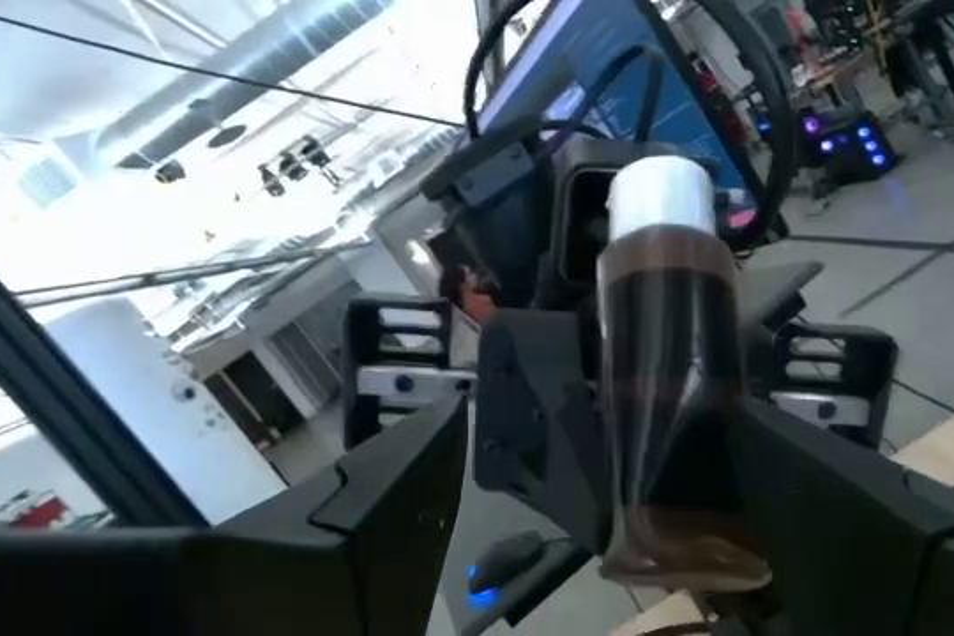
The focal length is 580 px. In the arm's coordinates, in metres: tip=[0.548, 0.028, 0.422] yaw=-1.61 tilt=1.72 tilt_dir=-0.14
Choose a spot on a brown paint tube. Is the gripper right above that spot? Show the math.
Brown paint tube: at (666, 380)
Where the gripper would land: (619, 444)
Error right in the image ≈ 0.014 m
Error up in the image ≈ 0.000 m
Image right, in the arm's axes = (cos(yaw), sin(yaw)) = (cos(-1.61), sin(-1.61)) = (-0.039, -0.999)
Image up, in the arm's axes = (-sin(yaw), cos(yaw)) = (0.999, -0.039)
Move = error right * image right + error up * image up = 0.014 * (-0.039, -0.999) + 0.000 * (0.999, -0.039) = (-0.001, -0.014) m
Goal = tip + move = (0.548, 0.028) + (-0.001, -0.014) = (0.547, 0.014) m
Distance to move = sqrt((-0.001)^2 + (-0.014)^2) = 0.014 m
Lined up (within 0.02 m)? 0.014 < 0.02, so yes
